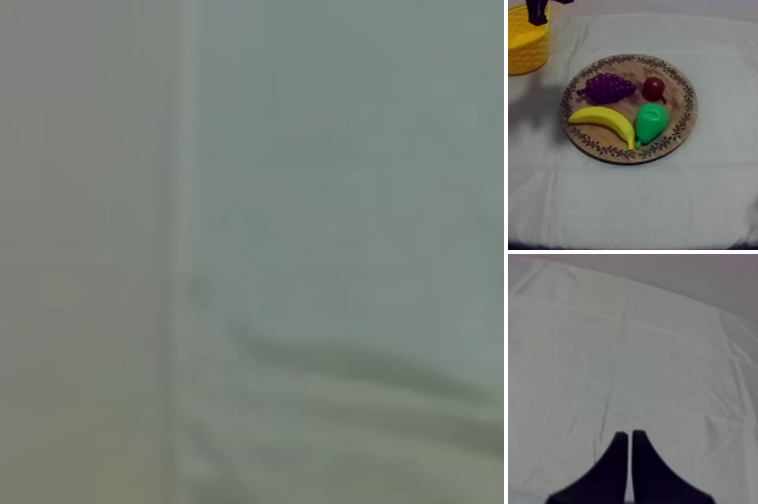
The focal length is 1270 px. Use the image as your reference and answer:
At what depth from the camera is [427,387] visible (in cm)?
49.8

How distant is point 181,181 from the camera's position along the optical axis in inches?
23.24

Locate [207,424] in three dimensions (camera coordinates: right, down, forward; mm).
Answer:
(-21, 79, 586)

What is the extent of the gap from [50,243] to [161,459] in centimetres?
12.3

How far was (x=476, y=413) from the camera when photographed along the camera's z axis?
0.482 meters

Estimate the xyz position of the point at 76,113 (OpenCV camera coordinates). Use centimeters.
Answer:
(-7.9, -6.1, 55.7)

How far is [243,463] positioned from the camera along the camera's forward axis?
57.2 cm

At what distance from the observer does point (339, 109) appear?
52.2 cm

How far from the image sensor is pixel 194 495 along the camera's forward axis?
596 mm

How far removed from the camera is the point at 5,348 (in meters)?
0.543

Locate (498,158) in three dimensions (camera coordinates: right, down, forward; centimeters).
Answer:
(9.2, -3.5, 46.8)

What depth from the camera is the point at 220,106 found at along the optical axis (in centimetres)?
56.9

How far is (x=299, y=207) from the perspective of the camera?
0.539 m
